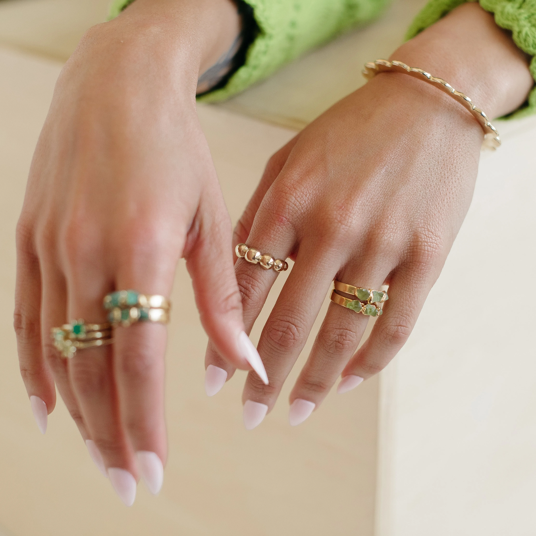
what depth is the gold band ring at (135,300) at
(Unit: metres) Somewhere near 0.236m.
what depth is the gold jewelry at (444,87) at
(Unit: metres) Somewhere near 0.307m.
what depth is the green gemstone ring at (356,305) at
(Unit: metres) Somewhere near 0.285m.
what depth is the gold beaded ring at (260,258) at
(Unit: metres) Somewhere near 0.284m.
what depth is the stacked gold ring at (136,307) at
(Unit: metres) Somewhere near 0.236m.
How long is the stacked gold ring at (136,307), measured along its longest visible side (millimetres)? close to 20mm
